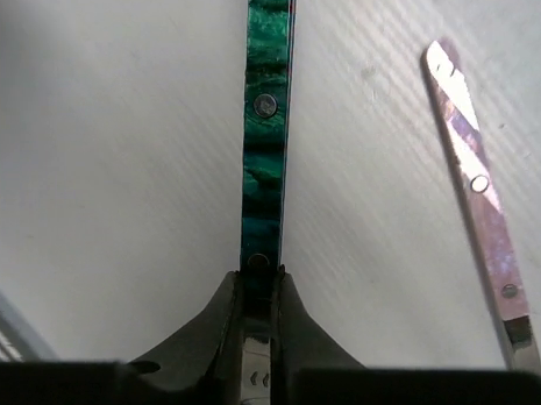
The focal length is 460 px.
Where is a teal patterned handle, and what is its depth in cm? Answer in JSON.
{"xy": [269, 173], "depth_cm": 13.2}
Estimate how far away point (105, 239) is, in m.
0.215
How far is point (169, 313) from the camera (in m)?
0.219
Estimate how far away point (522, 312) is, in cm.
18.7
